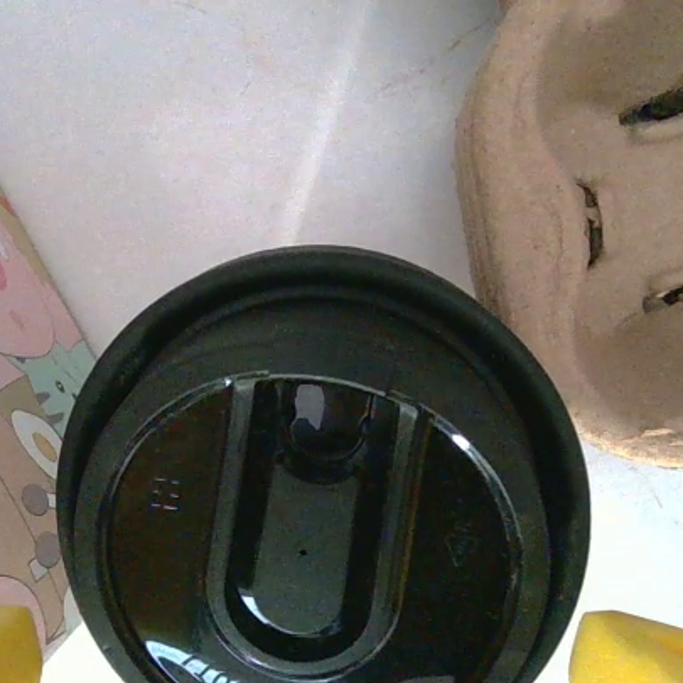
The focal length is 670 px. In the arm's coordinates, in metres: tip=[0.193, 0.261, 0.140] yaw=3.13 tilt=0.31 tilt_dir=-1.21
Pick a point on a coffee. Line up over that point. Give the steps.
Coffee: pixel (317, 525)
Going straight down, the gripper lands at: (308, 629)
Offset right in the picture ≈ 0.002 m
Offset up in the picture ≈ 0.017 m
Picture right, in the arm's axes = (cos(yaw), sin(yaw)) = (cos(3.13), sin(3.13)) = (-1.000, 0.012)
Picture up, in the arm's axes = (-sin(yaw), cos(yaw)) = (-0.012, -1.000)
Move = offset right × picture right + offset up × picture up = 0.002 × (-1.000, 0.012) + 0.017 × (-0.012, -1.000) = (-0.002, -0.017) m
Goal = tip + move = (0.193, 0.261) + (-0.002, -0.017) = (0.191, 0.244) m
Distance to move = √((-0.002)² + (-0.017)²) = 0.017 m
Lined up before the move (within 0.02 m)? 0.017 < 0.02, so yes
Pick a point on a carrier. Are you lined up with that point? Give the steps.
Carrier: pixel (656, 218)
Going straight down, the gripper lands at: (308, 629)
Offset right in the picture ≈ 0.076 m
Offset up in the picture ≈ 0.066 m
Picture right, in the arm's axes = (cos(yaw), sin(yaw)) = (cos(3.13), sin(3.13)) = (-1.000, 0.012)
Picture up, in the arm's axes = (-sin(yaw), cos(yaw)) = (-0.012, -1.000)
Move = offset right × picture right + offset up × picture up = 0.076 × (-1.000, 0.012) + 0.066 × (-0.012, -1.000) = (-0.077, -0.065) m
Goal = tip + move = (0.193, 0.261) + (-0.077, -0.065) = (0.116, 0.196) m
Distance to move = √((-0.077)² + (-0.065)²) = 0.101 m
Lined up (within 0.02 m)? 0.101 ≥ 0.02, so no
